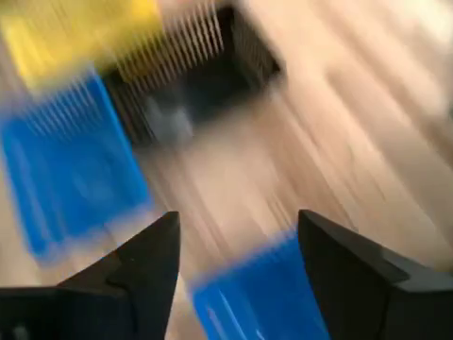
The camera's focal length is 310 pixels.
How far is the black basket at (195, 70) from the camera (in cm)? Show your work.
Physical size ~ 10.0 cm
Opposite edges: (162, 37), (214, 116)
Size in pixels = sqrt((214 - 162)**2 + (116 - 37)**2) = 95 px
Distance = focal length * physical size / size in pixels = 310 * 10.0 / 95 = 32.6 cm
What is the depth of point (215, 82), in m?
0.33
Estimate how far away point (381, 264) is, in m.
0.07
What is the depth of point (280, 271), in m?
0.28
